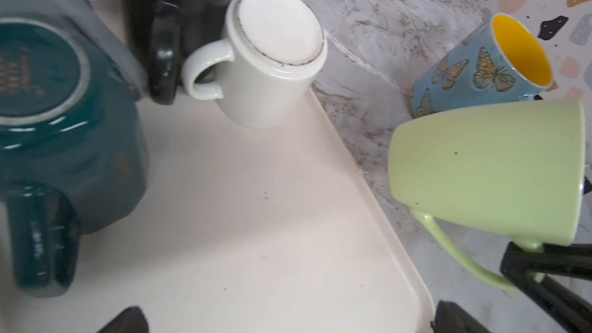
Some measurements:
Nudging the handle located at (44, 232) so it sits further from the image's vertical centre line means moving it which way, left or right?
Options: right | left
left

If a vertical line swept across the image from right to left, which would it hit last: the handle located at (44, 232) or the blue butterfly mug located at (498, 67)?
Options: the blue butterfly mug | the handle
the handle

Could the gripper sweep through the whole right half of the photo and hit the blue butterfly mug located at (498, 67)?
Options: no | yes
yes

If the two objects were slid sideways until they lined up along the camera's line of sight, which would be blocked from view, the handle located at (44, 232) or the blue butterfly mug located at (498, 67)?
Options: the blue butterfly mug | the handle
the blue butterfly mug

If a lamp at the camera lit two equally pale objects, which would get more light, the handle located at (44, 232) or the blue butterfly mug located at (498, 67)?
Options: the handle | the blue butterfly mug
the handle

